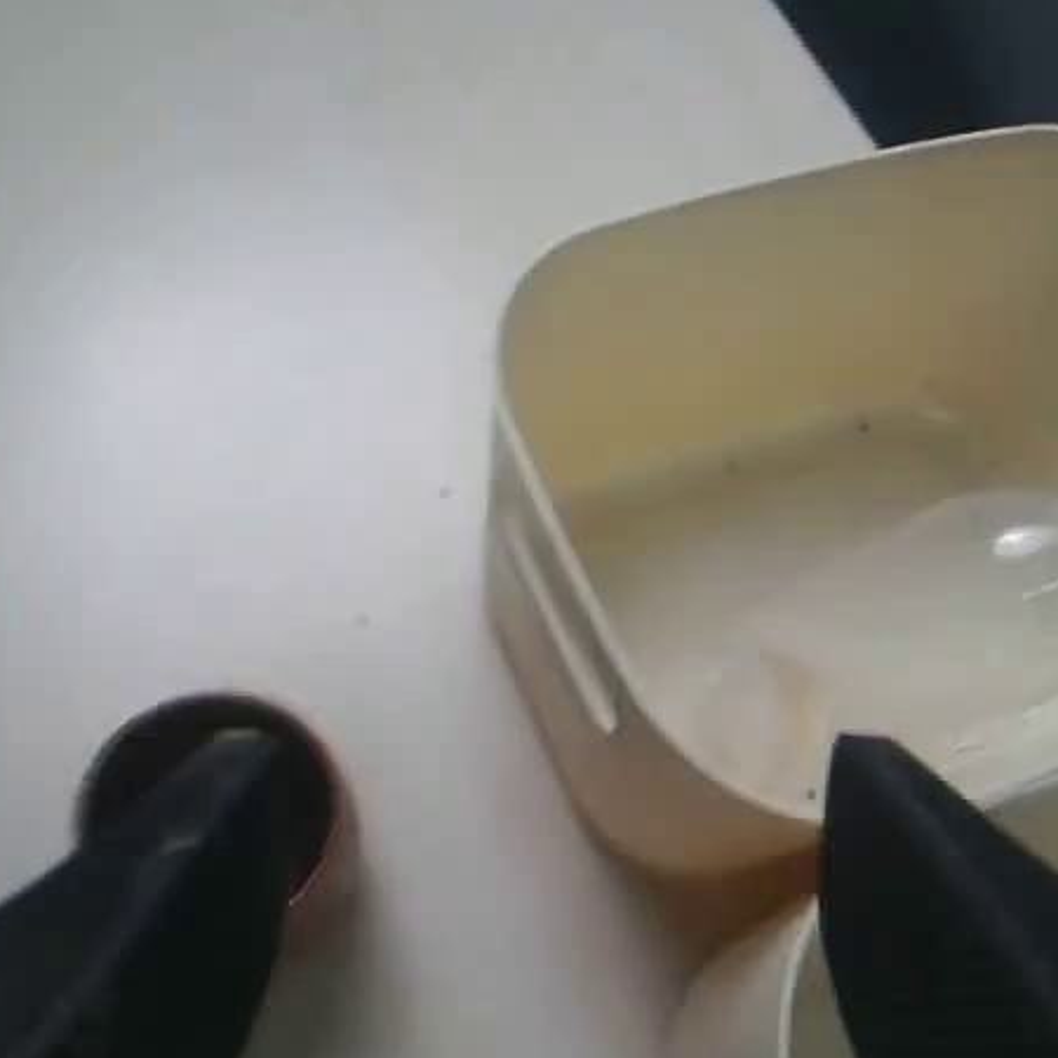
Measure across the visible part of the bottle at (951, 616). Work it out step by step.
Actual size ≈ 7.9 cm
Edges: (900, 526), (1006, 712)
Size in pixels = √((1006 − 900)² + (712 − 526)²) = 214 px
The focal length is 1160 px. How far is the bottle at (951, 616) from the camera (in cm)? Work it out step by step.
Depth = focal length × actual size ÷ size in pixels = 1160 × 7.9 ÷ 214 = 42.8 cm
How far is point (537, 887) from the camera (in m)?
0.373
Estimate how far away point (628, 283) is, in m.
0.344
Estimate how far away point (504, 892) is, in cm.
37.1
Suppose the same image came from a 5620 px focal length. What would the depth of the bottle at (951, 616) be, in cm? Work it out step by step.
Depth = focal length × actual size ÷ size in pixels = 5620 × 7.9 ÷ 214 = 207.5 cm
